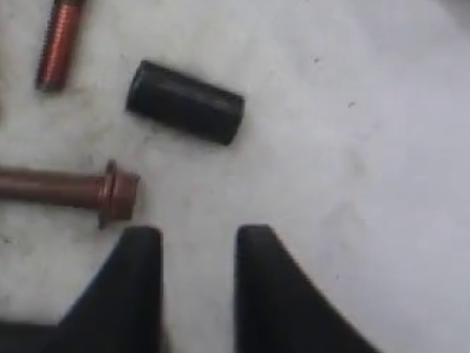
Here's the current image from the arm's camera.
I'd like to know the width of the lone sleeve located at 186,104. Use centimetres.
1.7 centimetres
Report the depth value at the half-hidden sleeve located at 6,350. Use centimetres.
19.0 centimetres
Give an estimate of the overall length of the lone sleeve located at 186,104. Use centimetres.
3.5 centimetres
